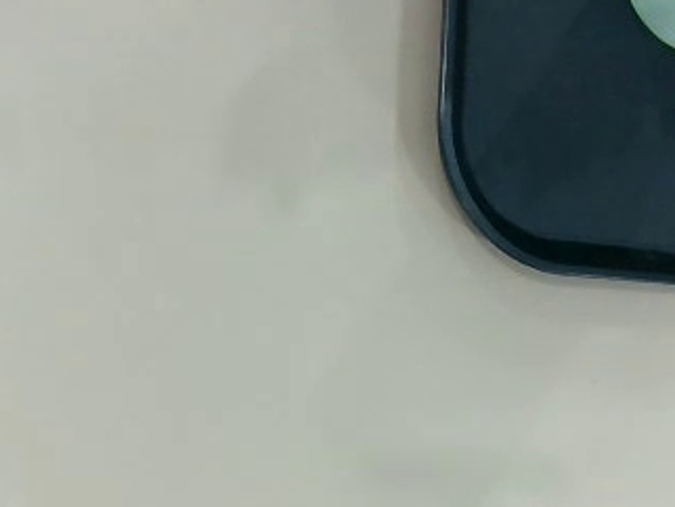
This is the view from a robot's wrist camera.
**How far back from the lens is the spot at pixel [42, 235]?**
About 27.6 cm.

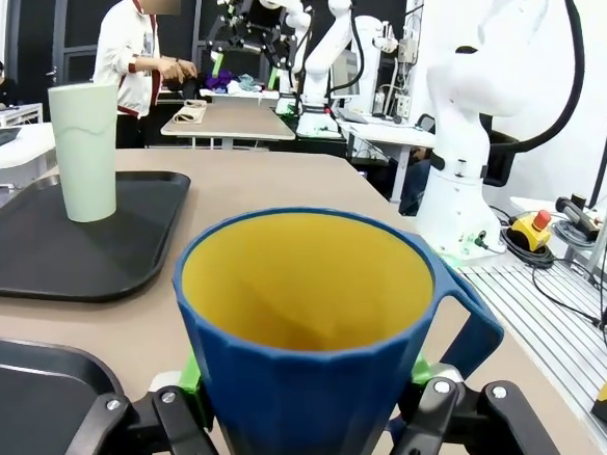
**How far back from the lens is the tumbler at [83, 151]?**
About 36.5 cm.

